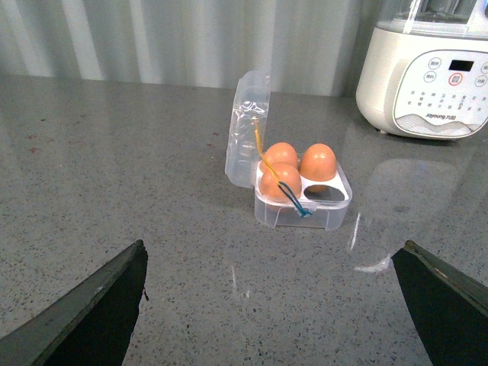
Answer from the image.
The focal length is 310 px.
Operator: Does the egg at (288, 174) lie left or right of the jaws? Reply in plain English.
Robot: For the egg at (288, 174), it's right.
Operator: With 400 millimetres more along my pointing direction, would I still be short of the egg at (288, 174)?
Robot: No
